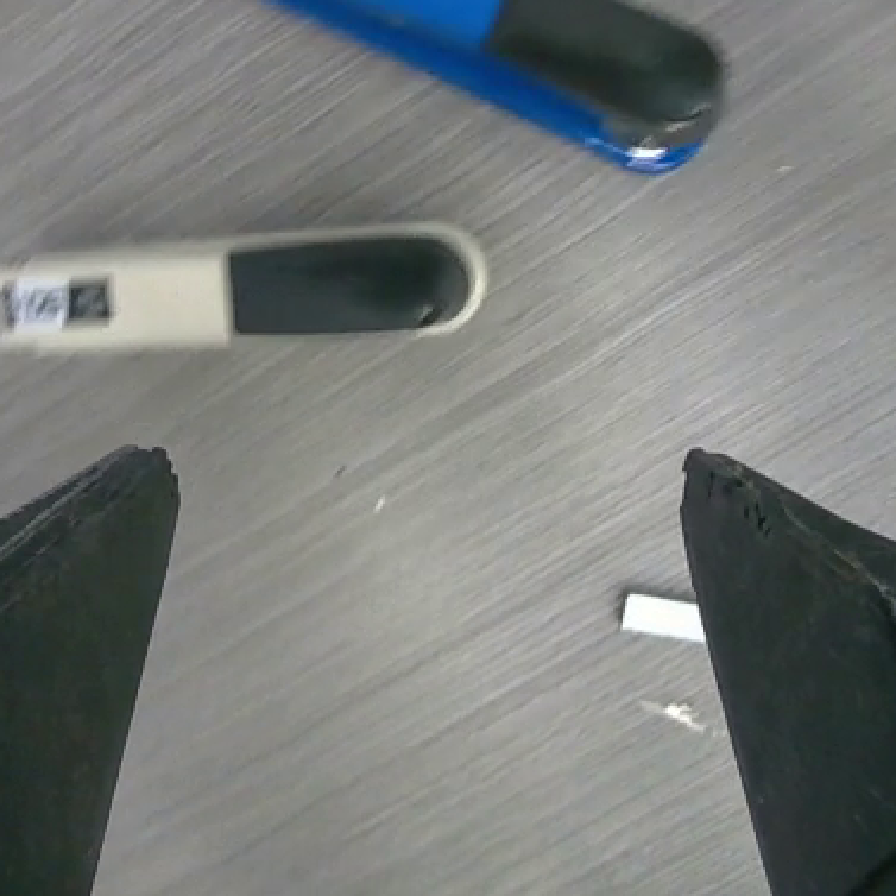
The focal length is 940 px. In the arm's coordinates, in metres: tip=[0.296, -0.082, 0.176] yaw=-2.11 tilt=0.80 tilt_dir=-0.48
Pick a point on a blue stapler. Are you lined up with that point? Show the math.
Blue stapler: pixel (619, 79)
Spot straight below the gripper: (460, 368)
Gap right in the picture ≈ 0.043 m
Gap up in the picture ≈ 0.080 m
Picture right, in the arm's axes = (cos(yaw), sin(yaw)) = (cos(-2.11), sin(-2.11)) = (-0.513, -0.858)
Picture up, in the arm's axes = (-sin(yaw), cos(yaw)) = (0.858, -0.513)
Move = gap right · picture right + gap up · picture up = 0.043 · (-0.513, -0.858) + 0.080 · (0.858, -0.513) = (0.047, -0.078) m
Target = tip + move = (0.296, -0.082) + (0.047, -0.078) = (0.343, -0.160) m
Distance to move = √(0.047² + (-0.078)²) = 0.091 m
Lined up (within 0.02 m)? 0.091 ≥ 0.02, so no
